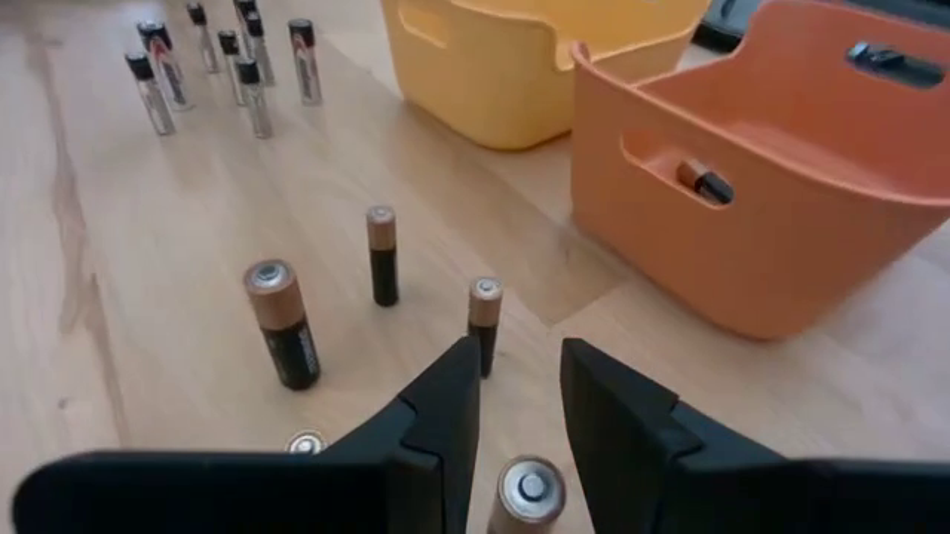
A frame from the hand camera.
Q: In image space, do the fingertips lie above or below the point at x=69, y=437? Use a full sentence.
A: In the camera image, the fingertips are above the point at x=69, y=437.
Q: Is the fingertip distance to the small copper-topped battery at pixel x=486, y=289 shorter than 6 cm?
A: Yes.
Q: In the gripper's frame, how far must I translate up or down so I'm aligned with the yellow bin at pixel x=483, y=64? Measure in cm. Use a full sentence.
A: The up/down move of the end effector in its own frame that lines it up with the yellow bin at pixel x=483, y=64 is 6.7 cm up.
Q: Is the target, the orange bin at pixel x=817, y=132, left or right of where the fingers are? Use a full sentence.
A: Relative to the end effector, the orange bin at pixel x=817, y=132 falls on the right.
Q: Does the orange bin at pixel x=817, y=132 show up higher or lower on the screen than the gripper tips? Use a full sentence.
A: The orange bin at pixel x=817, y=132 is higher in the picture.
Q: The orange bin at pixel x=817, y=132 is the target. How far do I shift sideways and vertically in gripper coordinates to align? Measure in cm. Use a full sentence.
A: The sideways and vertical offset from the gripper's axis to the orange bin at pixel x=817, y=132 is 19.6 cm to the right and 3.2 cm up.
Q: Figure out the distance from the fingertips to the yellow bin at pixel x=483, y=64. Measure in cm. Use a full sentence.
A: The yellow bin at pixel x=483, y=64 sits 17.7 cm from the gripper's fingertips.
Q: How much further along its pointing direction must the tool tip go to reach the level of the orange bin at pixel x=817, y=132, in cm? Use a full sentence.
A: The forward distance from the fingertips along the gripper's pointing direction to the orange bin at pixel x=817, y=132 is 20.5 cm.
